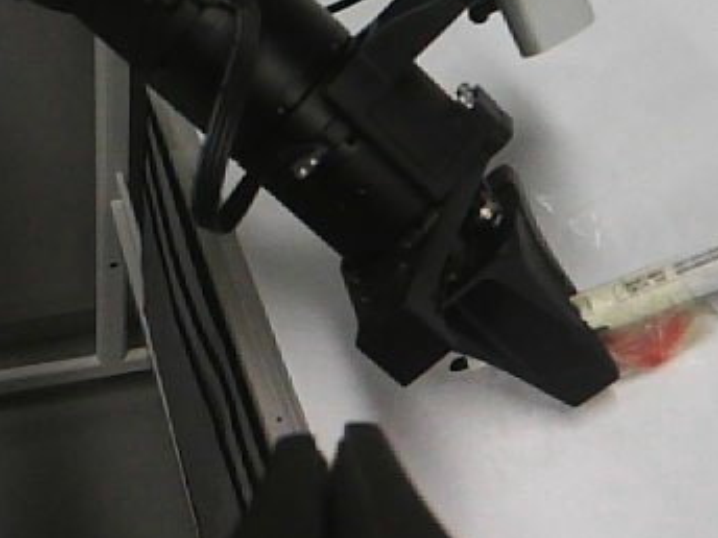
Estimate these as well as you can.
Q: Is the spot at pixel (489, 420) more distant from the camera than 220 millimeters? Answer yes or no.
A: yes
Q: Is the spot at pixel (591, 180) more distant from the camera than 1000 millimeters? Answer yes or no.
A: no
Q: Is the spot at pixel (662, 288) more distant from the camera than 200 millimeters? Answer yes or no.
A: yes
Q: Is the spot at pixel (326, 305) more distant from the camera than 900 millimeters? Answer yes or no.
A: no
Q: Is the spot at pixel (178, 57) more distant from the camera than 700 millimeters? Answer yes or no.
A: no
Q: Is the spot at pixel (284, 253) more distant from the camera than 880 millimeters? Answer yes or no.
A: no
